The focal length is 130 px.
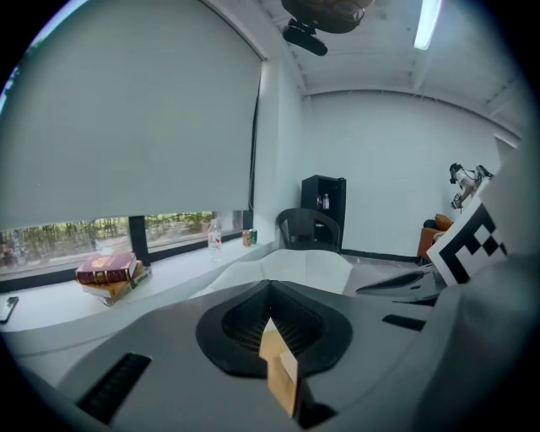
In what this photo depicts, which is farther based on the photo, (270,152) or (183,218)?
(270,152)

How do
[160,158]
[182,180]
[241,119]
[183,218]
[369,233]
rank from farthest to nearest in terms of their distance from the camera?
[369,233], [241,119], [183,218], [182,180], [160,158]

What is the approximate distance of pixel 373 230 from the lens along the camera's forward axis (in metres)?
1.642

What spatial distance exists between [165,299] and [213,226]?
0.396 metres

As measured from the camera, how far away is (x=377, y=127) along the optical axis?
1419 mm

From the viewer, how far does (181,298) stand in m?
0.401

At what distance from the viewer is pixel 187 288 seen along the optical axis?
42.8cm

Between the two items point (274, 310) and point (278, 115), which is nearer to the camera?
point (274, 310)

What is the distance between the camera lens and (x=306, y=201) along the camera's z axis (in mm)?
1573

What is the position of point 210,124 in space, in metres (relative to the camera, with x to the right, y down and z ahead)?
(-0.417, -0.636, 0.712)

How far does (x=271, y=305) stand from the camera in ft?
0.321

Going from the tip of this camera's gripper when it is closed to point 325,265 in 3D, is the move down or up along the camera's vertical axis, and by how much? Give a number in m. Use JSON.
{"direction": "down", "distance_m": 0.191}

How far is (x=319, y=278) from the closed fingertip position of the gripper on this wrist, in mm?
548

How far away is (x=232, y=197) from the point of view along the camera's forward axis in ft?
3.267

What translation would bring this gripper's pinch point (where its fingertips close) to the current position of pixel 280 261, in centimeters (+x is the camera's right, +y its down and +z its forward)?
(4.0, 17.9, 53.4)

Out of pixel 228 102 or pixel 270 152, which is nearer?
pixel 228 102

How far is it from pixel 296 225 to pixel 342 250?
1194mm

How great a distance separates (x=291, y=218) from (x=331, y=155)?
55.65 inches

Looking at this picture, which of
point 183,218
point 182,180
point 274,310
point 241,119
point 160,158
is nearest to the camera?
point 274,310

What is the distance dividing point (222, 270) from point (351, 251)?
76.63 inches

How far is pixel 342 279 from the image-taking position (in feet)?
1.688

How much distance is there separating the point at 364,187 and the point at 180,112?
2.247 meters

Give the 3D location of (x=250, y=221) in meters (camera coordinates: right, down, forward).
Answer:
(-0.210, 0.046, 1.247)

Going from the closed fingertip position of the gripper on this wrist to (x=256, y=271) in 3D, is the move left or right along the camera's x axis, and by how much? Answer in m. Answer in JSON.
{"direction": "left", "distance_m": 0.078}

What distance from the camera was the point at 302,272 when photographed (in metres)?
0.590

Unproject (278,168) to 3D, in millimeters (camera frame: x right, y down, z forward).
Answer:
(60, -439, 1104)

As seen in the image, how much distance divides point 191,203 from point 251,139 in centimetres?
86.6
